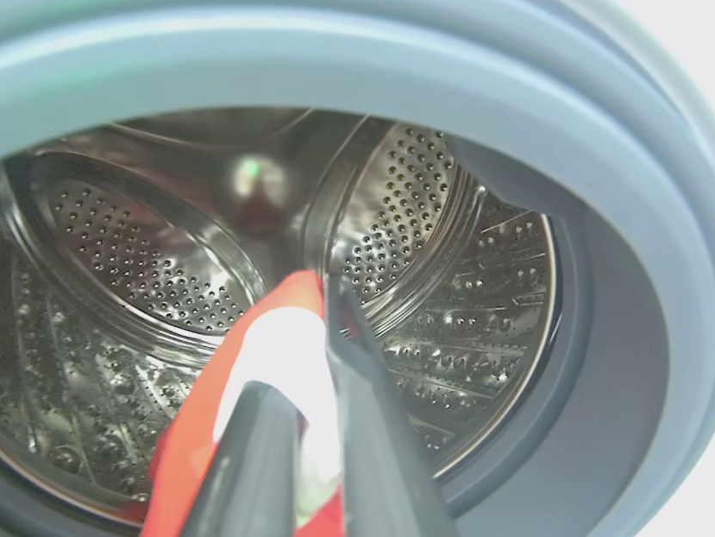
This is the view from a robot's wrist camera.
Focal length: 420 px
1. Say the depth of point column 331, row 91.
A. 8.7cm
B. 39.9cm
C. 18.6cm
A.
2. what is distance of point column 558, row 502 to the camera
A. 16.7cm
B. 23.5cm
B.
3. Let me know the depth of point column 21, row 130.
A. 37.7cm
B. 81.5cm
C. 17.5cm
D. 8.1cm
D.
